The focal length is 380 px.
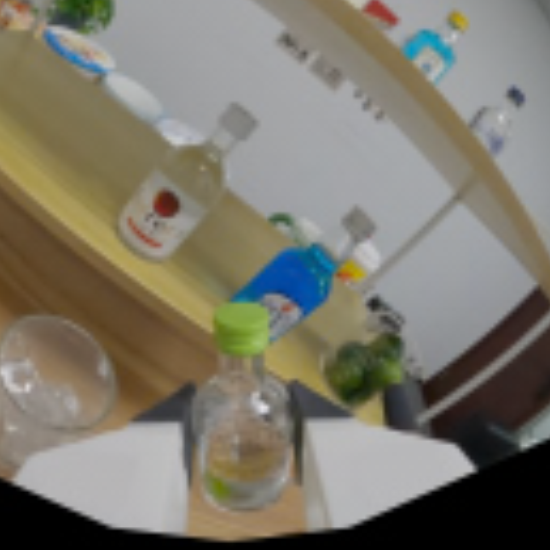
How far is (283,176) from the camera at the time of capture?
2003mm

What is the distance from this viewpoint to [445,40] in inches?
8.86

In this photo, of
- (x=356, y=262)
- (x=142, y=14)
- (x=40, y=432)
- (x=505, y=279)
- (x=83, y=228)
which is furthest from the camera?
(x=505, y=279)

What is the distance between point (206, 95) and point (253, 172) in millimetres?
495

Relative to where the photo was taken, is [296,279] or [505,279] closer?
[296,279]

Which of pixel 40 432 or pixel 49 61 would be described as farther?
pixel 49 61

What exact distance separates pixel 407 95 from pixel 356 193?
6.535ft

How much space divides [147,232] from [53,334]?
7.6 centimetres

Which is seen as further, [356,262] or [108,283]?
[356,262]

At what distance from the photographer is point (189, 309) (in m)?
0.207

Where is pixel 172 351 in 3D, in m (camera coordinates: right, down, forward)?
(-0.109, 0.087, 0.394)

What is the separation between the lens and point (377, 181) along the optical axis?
2013 mm

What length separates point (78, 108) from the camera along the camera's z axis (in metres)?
0.252

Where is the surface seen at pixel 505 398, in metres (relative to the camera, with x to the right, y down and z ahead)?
(1.648, 0.959, 2.158)

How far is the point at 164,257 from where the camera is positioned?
8.29 inches

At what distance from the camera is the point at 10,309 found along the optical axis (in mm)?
269

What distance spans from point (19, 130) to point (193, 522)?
33.9 centimetres

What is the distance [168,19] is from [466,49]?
1656mm

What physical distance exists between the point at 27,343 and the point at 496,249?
105.88 inches

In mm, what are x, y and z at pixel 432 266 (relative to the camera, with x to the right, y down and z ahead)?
(1048, -20, 2326)

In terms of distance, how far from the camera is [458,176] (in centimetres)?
22.5

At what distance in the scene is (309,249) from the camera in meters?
0.215

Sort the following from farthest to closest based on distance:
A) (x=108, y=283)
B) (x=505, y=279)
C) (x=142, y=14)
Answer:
(x=505, y=279)
(x=142, y=14)
(x=108, y=283)
